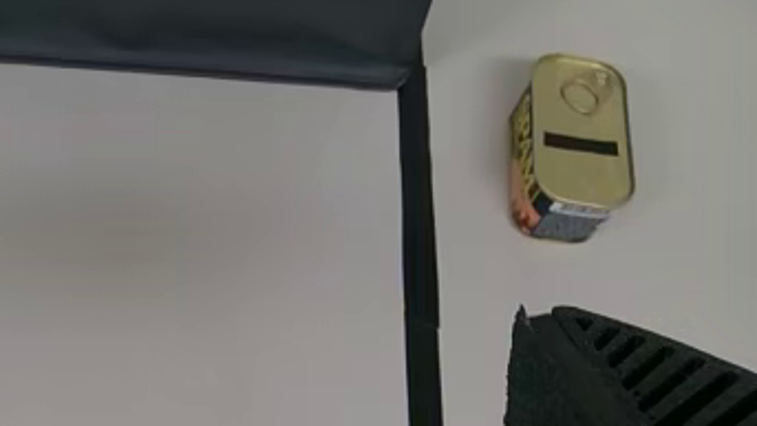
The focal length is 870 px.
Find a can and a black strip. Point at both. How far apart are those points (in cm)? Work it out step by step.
Can: pixel (570, 137), depth ≈ 48.1 cm
Black strip: pixel (418, 204), depth ≈ 50.8 cm
Difference across the image ≈ 8.7 cm
Depth difference = 50.8 - 48.1 = 2.7 cm
Total distance = √(difference across the image² + depth difference²) = √(8.7² + 2.7²) = 9.1 cm
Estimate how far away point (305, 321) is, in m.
0.471
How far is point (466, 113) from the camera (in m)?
0.539
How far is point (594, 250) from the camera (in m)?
0.504
